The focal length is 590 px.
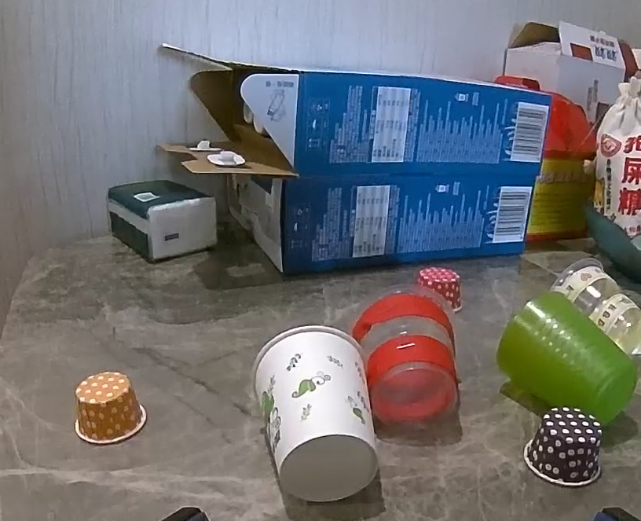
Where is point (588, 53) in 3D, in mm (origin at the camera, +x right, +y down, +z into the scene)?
(401, -345, 815)

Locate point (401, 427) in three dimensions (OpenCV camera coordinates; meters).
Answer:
(0.050, 0.104, 0.354)

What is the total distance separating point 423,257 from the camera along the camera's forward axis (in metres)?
0.637

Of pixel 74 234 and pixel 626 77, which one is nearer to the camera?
pixel 74 234

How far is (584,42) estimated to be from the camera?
32.04 inches

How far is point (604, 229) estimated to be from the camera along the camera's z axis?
0.604 m

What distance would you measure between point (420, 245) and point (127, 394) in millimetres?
378

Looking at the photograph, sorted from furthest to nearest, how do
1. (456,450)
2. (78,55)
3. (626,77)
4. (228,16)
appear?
(626,77)
(228,16)
(78,55)
(456,450)

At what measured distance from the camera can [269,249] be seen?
0.618 m

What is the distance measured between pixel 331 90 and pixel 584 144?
0.372 m

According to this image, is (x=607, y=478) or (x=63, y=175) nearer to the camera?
(x=607, y=478)

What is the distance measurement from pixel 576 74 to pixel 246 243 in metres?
0.556

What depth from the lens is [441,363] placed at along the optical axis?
337 mm

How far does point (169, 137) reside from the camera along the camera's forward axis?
740 millimetres

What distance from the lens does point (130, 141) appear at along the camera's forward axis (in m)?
0.718

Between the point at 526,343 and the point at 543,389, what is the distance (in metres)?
0.032

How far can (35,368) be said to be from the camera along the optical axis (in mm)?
419

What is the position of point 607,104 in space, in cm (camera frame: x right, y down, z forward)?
(45.1, -27.4, 85.6)

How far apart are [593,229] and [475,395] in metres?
0.344

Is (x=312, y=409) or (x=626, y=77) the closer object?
(x=312, y=409)

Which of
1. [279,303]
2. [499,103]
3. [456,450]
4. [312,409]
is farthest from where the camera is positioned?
[499,103]

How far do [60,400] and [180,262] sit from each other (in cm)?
26.8

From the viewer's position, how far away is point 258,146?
0.648m
